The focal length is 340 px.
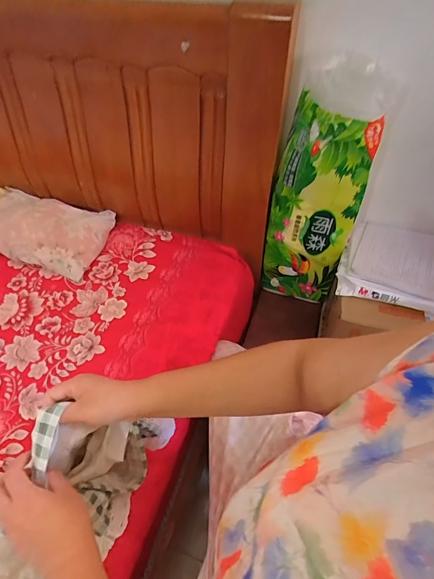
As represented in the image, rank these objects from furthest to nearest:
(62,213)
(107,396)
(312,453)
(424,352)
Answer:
(62,213) > (107,396) > (312,453) > (424,352)

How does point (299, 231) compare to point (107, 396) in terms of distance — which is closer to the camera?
point (107, 396)

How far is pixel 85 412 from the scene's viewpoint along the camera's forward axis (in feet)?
1.336

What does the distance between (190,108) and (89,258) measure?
18.54 inches

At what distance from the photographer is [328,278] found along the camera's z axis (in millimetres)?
932

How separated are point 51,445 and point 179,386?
0.165 metres

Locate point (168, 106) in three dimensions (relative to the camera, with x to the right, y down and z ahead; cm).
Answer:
(-10.7, -40.5, 75.7)

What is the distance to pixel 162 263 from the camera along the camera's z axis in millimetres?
953

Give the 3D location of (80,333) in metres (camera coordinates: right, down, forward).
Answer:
(-0.328, 0.106, 0.826)

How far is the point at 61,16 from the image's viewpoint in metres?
0.751

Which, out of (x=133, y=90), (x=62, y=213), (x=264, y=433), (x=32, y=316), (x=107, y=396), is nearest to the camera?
(x=107, y=396)

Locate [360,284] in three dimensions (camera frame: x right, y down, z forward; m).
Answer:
(0.316, -0.012, 0.753)

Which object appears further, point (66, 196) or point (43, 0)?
point (66, 196)

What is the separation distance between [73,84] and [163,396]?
29.99 inches

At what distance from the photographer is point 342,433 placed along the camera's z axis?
30.2cm

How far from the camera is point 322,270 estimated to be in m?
0.907

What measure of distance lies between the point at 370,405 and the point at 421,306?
52.6 centimetres

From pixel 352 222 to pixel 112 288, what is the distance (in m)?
0.615

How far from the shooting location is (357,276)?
0.766 meters

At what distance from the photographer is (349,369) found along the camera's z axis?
35.6 centimetres

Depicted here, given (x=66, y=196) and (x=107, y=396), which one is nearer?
(x=107, y=396)

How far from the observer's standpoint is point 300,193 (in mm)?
758

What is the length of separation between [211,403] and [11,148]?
3.193 ft
